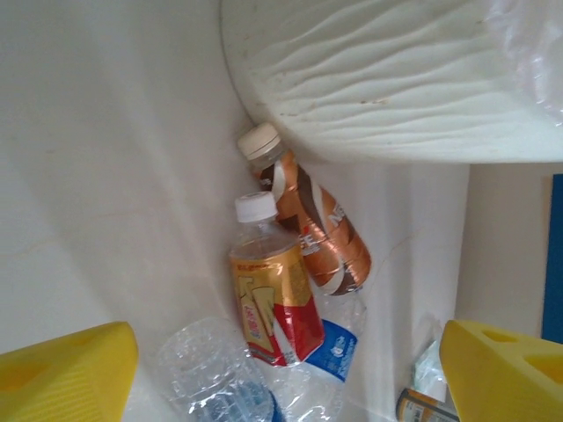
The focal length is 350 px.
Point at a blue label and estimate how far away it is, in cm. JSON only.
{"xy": [332, 356], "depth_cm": 30.2}
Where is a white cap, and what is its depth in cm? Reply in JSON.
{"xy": [255, 207], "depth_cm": 25.8}
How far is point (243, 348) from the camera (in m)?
0.287
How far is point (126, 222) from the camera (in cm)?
22.8
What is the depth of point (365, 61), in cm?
19.5
